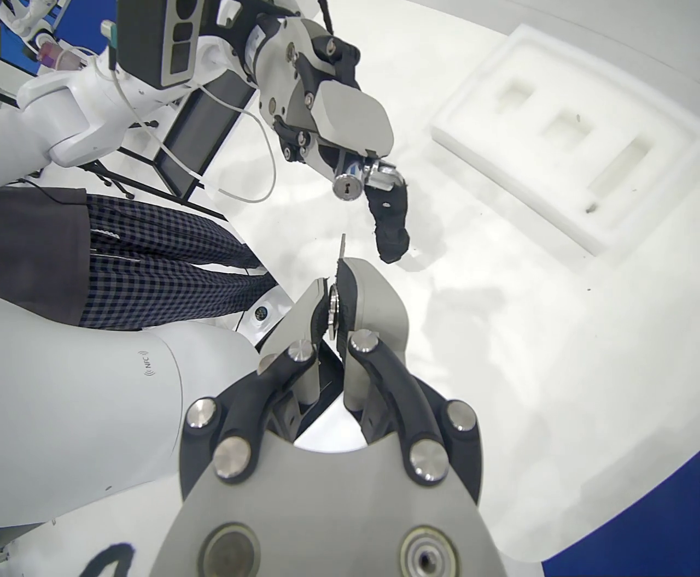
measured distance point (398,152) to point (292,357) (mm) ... 477
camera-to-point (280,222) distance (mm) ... 566
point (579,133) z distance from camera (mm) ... 328
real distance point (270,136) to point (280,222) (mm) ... 217
